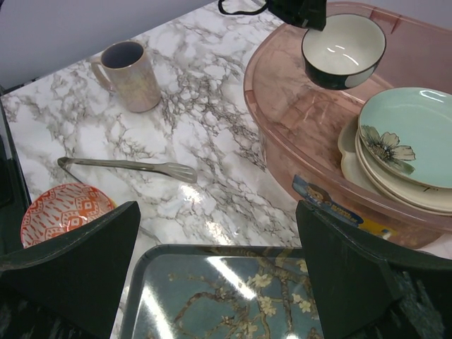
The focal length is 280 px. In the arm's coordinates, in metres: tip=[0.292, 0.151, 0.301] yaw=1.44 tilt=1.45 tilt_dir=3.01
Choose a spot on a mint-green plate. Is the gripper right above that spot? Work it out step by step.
Mint-green plate: at (405, 123)
Spot straight below the gripper: (236, 295)
Gap right in the image ≈ 0.282 m
Gap up in the image ≈ 0.236 m
Image right, in the arm's axes = (cos(yaw), sin(yaw)) = (cos(1.44), sin(1.44)) = (0.130, 0.991)
Image up, in the arm's axes = (-sin(yaw), cos(yaw)) = (-0.991, 0.130)
Move = gap right × image right + gap up × image up = 0.282 × (0.130, 0.991) + 0.236 × (-0.991, 0.130) = (-0.197, 0.310) m
Goal = tip + move = (0.292, 0.151) + (-0.197, 0.310) = (0.095, 0.461) m
Distance to move = √((-0.197)² + 0.310²) = 0.367 m
Lined up (within 0.02 m)? 0.367 ≥ 0.02, so no
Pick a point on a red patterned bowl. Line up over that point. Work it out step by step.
Red patterned bowl: at (68, 206)
Spot straight below the gripper: (236, 295)
Gap right in the image ≈ -0.245 m
Gap up in the image ≈ 0.117 m
Image right, in the arm's axes = (cos(yaw), sin(yaw)) = (cos(1.44), sin(1.44)) = (0.130, 0.991)
Image up, in the arm's axes = (-sin(yaw), cos(yaw)) = (-0.991, 0.130)
Move = gap right × image right + gap up × image up = -0.245 × (0.130, 0.991) + 0.117 × (-0.991, 0.130) = (-0.148, -0.228) m
Goal = tip + move = (0.292, 0.151) + (-0.148, -0.228) = (0.144, -0.077) m
Distance to move = √((-0.148)² + (-0.228)²) = 0.272 m
Lined up to begin with (within 0.02 m)? 0.272 ≥ 0.02, so no
